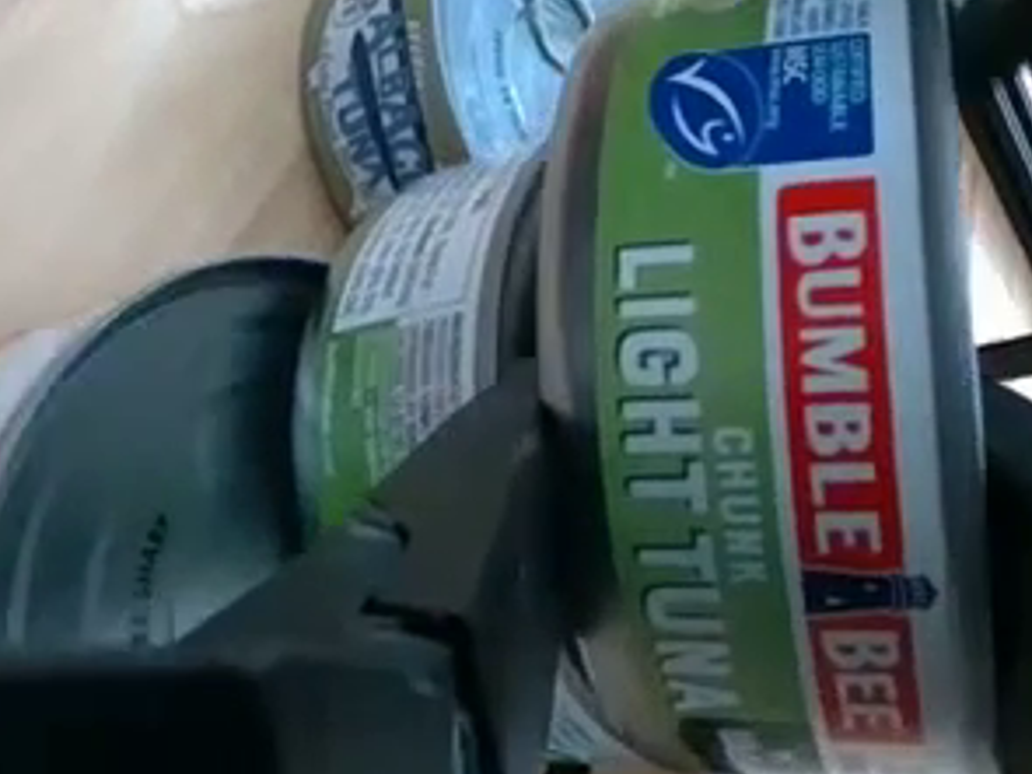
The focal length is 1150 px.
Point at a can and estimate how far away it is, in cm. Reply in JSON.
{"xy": [750, 302], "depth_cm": 8.6}
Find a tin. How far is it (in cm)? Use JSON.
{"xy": [75, 509], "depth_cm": 11.6}
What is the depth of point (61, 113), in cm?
15.8
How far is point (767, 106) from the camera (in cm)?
9.2
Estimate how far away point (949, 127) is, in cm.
8.9
